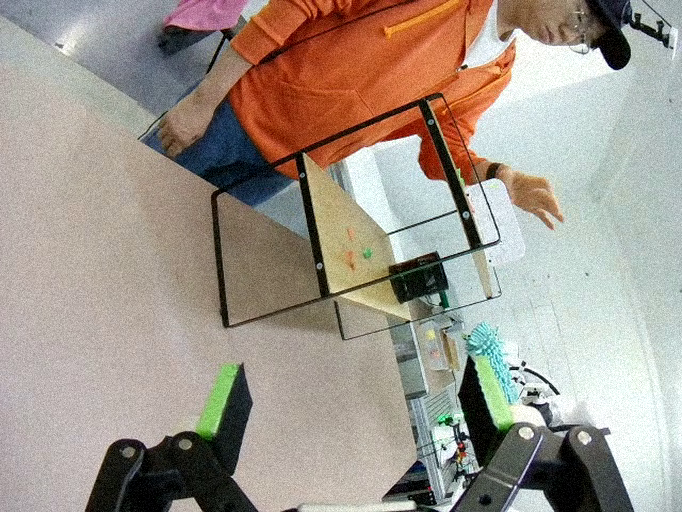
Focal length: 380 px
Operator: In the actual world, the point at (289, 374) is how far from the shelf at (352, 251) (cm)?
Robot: 24.1 cm
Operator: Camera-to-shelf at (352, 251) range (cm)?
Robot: 55.4 cm
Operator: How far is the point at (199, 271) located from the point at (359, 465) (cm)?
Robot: 53.3 cm
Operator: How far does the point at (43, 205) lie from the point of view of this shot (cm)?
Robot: 28.9 cm
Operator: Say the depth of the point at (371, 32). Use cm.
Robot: 53.4 cm
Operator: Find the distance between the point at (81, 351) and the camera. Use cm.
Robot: 29.4 cm
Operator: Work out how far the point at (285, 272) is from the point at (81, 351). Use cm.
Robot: 46.4 cm
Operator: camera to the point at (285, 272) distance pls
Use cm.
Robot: 73.4 cm
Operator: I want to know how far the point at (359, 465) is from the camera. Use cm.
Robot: 75.4 cm
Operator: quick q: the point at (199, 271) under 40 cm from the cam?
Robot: No
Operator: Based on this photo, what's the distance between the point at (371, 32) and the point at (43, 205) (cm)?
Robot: 52.6 cm
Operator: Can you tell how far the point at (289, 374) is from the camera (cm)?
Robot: 63.0 cm
